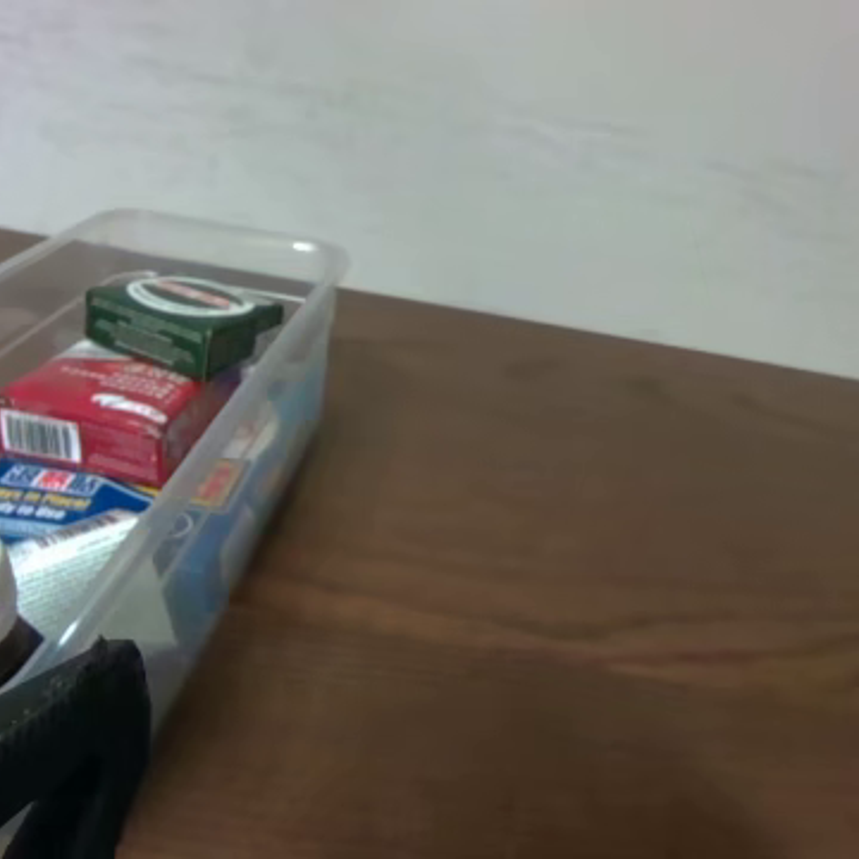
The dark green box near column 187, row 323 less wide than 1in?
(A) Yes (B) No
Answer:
B
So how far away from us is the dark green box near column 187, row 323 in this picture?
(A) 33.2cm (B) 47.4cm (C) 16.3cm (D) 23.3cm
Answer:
A
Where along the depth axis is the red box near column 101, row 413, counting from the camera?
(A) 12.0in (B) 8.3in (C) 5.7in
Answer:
A
